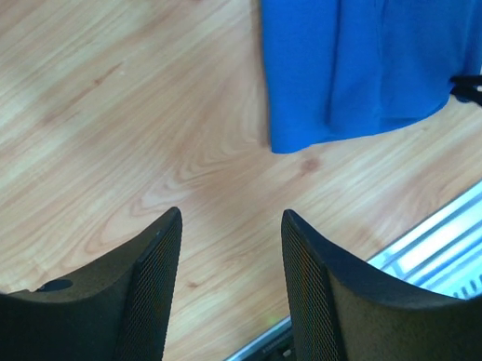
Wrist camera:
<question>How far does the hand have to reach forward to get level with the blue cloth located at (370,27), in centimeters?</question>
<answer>Approximately 14.1 centimeters.</answer>
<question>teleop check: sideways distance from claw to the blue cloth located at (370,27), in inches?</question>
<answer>It's 3.5 inches to the right.</answer>
